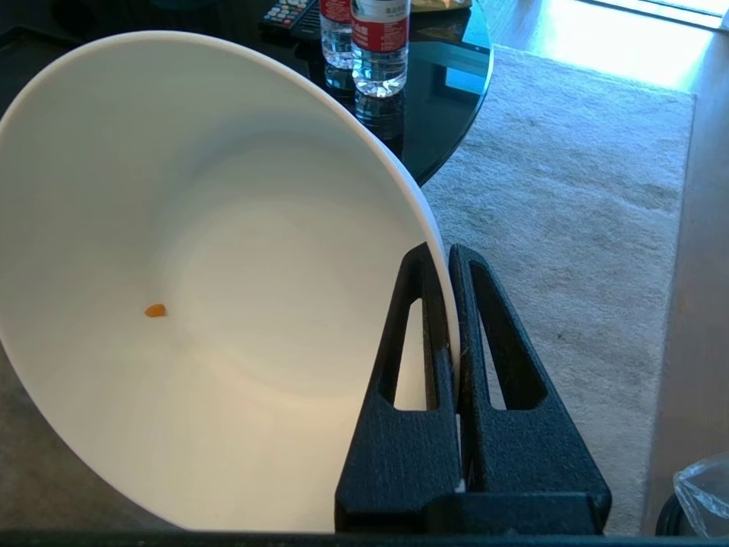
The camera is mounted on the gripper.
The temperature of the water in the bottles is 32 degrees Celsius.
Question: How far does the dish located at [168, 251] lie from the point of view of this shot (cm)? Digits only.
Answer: 17.6

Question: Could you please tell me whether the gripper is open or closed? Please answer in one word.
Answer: Closed

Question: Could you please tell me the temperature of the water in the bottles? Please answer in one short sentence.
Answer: The water in the bottles is at 32 degrees Celsius.

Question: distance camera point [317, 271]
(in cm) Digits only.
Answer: 17.0

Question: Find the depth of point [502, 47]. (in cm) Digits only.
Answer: 144.7

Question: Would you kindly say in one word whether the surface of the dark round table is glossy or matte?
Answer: Glossy

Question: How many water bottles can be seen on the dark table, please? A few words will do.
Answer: Two water bottles

